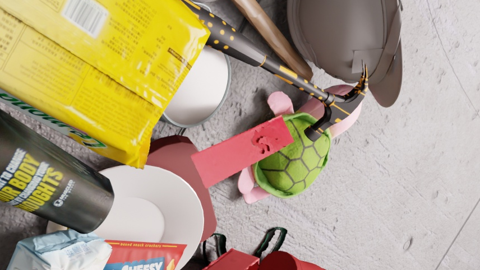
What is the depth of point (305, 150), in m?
0.750
